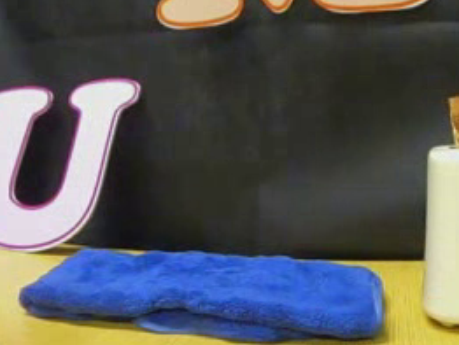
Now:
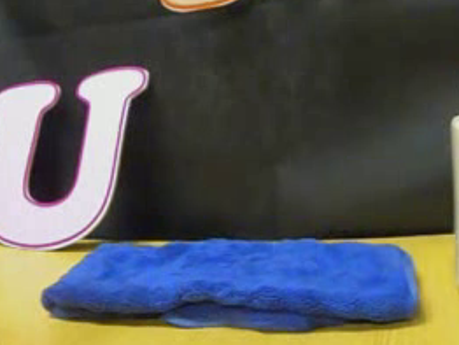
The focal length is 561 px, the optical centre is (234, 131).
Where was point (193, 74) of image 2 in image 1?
[183, 90]
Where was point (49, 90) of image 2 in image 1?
[42, 95]
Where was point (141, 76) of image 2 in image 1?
[132, 88]
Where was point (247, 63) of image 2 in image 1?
[237, 83]
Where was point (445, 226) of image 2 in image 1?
[415, 252]
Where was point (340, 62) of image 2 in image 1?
[327, 86]
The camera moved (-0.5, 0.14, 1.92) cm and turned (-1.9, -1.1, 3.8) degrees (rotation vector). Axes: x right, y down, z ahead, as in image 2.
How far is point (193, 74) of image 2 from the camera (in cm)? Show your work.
Same point in image 1: (183, 90)
Lens distortion: too large to triangulate
Depth ~ 80.5 cm
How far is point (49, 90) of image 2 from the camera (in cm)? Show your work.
Same point in image 1: (42, 95)
Lens distortion: too large to triangulate
Depth ~ 89.2 cm
